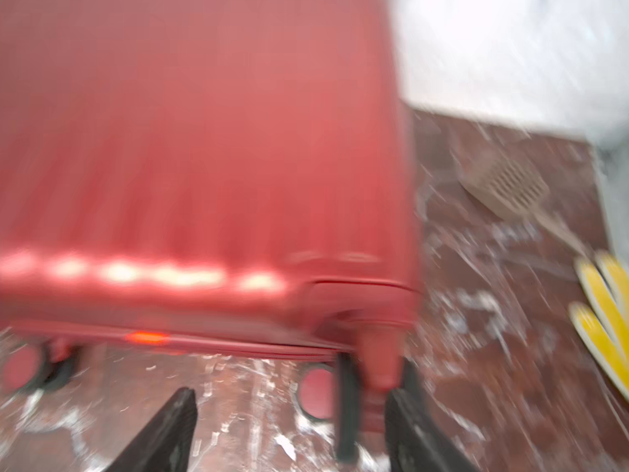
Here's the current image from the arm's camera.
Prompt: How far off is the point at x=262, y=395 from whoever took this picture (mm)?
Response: 339 mm

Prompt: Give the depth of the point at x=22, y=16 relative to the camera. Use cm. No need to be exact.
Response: 23 cm

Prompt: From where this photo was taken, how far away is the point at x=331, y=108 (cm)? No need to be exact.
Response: 20 cm

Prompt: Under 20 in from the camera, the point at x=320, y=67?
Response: yes

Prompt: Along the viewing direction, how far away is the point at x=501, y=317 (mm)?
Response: 403 mm

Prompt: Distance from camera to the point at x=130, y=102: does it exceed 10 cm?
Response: yes

